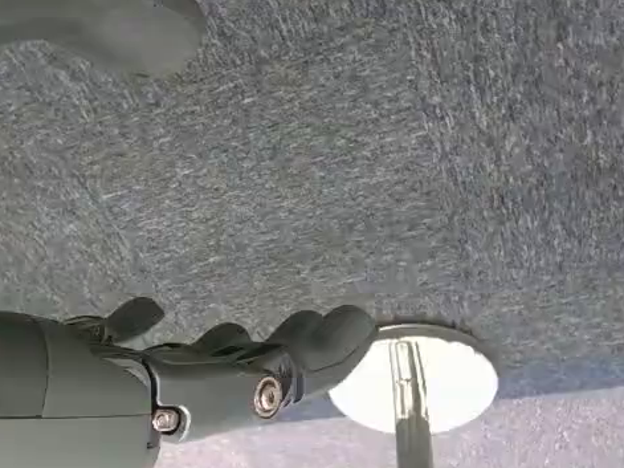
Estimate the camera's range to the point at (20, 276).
928mm
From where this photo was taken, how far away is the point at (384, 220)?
844mm
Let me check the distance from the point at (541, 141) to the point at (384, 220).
217mm
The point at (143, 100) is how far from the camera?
717mm
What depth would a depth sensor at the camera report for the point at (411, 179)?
796mm
